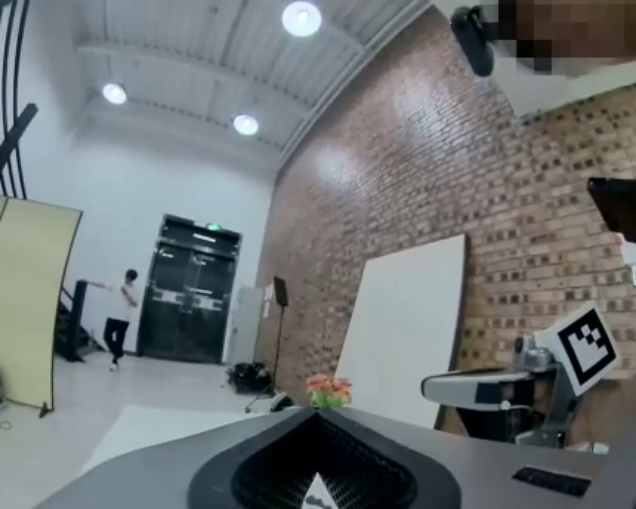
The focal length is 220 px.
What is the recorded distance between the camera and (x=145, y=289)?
4.177 m

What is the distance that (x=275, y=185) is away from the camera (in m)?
6.338

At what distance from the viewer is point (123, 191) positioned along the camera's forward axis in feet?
13.940

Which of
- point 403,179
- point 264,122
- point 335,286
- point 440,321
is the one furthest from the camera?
point 264,122

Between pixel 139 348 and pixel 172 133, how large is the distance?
5.332m

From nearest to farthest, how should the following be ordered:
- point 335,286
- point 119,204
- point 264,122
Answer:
point 335,286 < point 119,204 < point 264,122

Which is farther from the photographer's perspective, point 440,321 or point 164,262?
point 164,262

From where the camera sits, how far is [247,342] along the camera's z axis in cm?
423.7

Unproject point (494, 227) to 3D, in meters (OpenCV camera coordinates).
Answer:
(1.045, -0.202, 1.157)

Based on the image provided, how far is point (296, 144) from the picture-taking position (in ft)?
18.459

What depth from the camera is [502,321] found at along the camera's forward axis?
0.960 m

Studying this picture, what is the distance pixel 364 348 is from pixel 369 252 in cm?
93.7

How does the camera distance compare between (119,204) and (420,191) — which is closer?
(420,191)

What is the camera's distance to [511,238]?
1052 millimetres

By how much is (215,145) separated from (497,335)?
6.826 meters

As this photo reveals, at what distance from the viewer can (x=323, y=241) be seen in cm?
294.3

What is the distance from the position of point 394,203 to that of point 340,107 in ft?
9.405

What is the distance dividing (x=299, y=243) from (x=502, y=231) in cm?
285.3

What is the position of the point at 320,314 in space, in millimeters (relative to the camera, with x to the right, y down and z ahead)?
(28, 689, 2510)

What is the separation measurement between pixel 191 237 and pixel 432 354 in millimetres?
5504

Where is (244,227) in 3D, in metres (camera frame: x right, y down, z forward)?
(-1.901, -0.750, 5.760)

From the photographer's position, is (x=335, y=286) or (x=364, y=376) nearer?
(x=364, y=376)

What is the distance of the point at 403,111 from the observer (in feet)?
7.332
